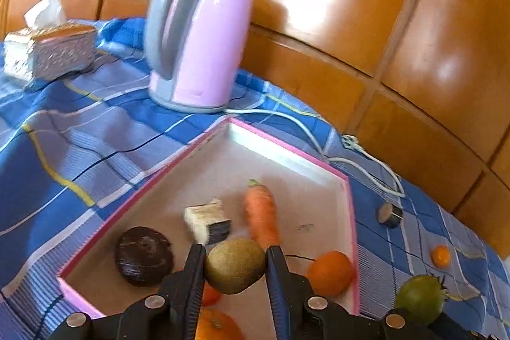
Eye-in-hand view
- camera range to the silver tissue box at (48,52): 12.2 inches
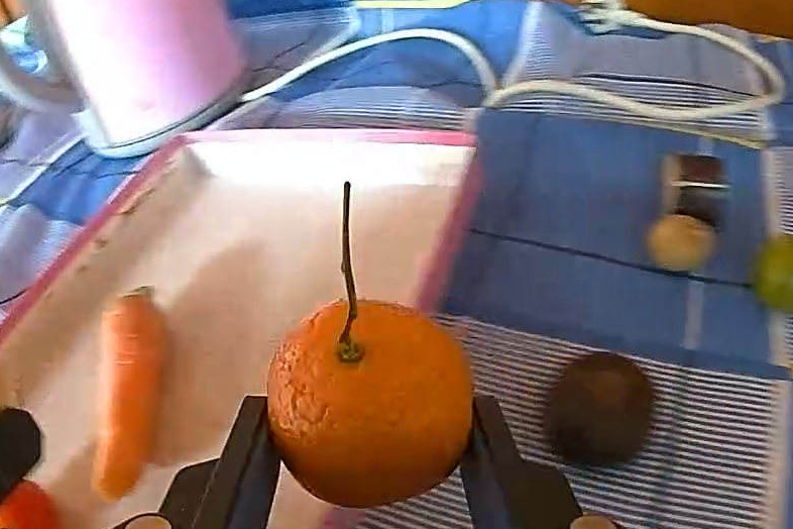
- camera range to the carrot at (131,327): 9.4 inches
